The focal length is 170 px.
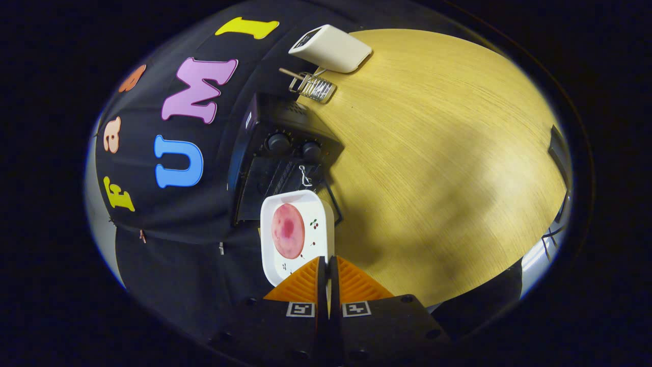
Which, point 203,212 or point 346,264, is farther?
point 203,212

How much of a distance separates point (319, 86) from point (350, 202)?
0.372 m

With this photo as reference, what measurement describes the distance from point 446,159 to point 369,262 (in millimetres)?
241

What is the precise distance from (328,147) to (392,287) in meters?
0.324

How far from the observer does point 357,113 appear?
13.19 inches

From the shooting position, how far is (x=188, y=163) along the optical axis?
0.632 meters

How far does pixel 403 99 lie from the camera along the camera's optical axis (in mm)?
243

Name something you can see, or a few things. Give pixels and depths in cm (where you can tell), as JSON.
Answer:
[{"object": "white square plate", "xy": [297, 237], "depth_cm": 18.7}, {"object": "white box", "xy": [331, 48]}, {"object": "black toaster oven", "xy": [280, 163]}, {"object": "yellow wooden worktop", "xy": [433, 153], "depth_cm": 20.8}, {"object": "wire rack", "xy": [311, 87]}]

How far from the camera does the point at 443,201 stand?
19.3 cm

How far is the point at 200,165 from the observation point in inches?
26.81

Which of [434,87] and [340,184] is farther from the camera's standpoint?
[340,184]

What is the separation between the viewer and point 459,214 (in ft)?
0.565

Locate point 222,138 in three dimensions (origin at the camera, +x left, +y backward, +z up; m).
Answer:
(0.526, -0.656, 0.287)

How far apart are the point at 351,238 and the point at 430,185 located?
19.2 centimetres

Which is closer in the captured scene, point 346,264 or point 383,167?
point 346,264

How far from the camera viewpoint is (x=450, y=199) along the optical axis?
18.5 centimetres

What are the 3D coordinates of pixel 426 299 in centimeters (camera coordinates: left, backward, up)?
(-15.6, -17.6, -20.3)

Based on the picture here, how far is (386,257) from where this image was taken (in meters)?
0.255
